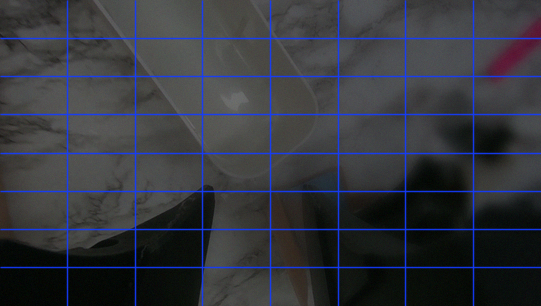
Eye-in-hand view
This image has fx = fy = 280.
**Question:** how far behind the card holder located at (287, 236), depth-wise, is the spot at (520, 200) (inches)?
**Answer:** 5.2 inches

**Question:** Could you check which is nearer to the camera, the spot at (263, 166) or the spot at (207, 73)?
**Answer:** The spot at (263, 166)

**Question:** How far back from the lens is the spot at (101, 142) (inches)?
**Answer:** 10.1 inches

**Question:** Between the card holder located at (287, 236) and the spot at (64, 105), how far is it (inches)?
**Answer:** 10.1 inches

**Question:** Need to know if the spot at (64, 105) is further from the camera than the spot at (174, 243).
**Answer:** Yes

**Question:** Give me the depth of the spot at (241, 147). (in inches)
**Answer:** 11.8 inches

